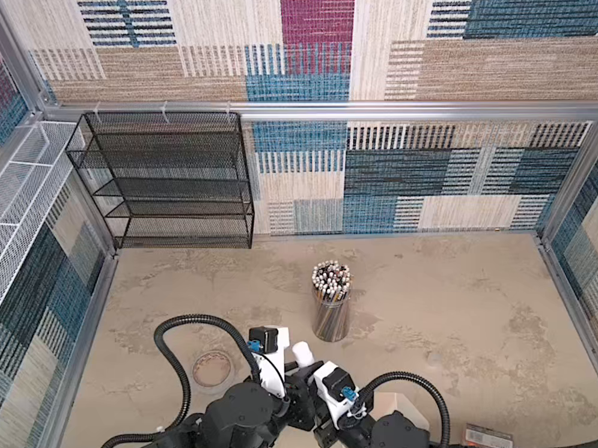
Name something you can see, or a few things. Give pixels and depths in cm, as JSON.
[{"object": "black wire shelf rack", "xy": [157, 180], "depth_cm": 111.5}, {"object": "metal cup of pencils", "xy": [330, 279], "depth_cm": 89.2}]
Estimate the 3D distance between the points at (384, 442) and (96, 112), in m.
0.844
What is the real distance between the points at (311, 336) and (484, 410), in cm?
39.3
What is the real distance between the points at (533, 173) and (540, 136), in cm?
10.5
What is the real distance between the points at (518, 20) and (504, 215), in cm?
50.9
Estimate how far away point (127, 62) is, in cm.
88.7
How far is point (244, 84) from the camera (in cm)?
93.2
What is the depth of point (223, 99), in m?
0.950
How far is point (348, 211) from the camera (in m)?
1.211
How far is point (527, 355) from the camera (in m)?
1.000
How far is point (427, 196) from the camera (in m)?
1.177
